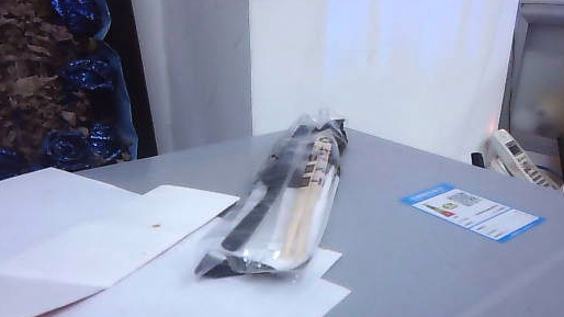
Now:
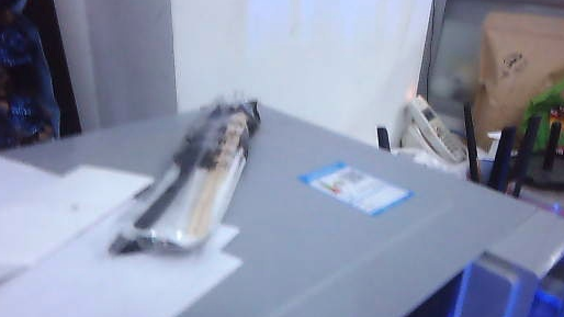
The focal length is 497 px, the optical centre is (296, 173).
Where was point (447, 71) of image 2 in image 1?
[530, 104]
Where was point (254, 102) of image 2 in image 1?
[340, 120]
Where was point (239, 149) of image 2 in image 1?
[331, 166]
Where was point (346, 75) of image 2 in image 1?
[424, 105]
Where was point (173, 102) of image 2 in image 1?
[249, 128]
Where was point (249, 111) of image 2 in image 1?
[337, 128]
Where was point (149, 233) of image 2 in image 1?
[241, 252]
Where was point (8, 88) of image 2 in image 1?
[88, 113]
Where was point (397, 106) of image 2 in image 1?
[478, 140]
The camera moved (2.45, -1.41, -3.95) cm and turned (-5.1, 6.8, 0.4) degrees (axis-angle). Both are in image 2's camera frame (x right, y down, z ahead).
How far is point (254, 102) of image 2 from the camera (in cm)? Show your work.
In image 1: (340, 120)
Lens distortion: small
Corrected for the turn = (340, 120) rotated by (5.1, -6.8, -0.4) degrees = (281, 75)
Disparity in x = 281 - 254 = 27 px
Pixels from centre = 281 - 296 = -15 px
Depth = (focal length * move right - pixels from centre * move ahead) / disparity = (497 * 2.45 - (-15) * (-3.95)) / 27 = (1217.65 - 59.25) / 27 = 1158.4 / 27 = 42.9 cm
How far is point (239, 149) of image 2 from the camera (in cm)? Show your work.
In image 1: (331, 166)
Lens distortion: small
Corrected for the turn = (331, 166) rotated by (5.1, -6.8, -0.4) degrees = (272, 122)
Disparity in x = 272 - 239 = 33 px
Pixels from centre = 272 - 296 = -24 px
Depth = (focal length * move right - pixels from centre * move ahead) / disparity = (497 * 2.45 - (-24) * (-3.95)) / 33 = (1217.65 - 94.8) / 33 = 1122.85 / 33 = 34.0 cm
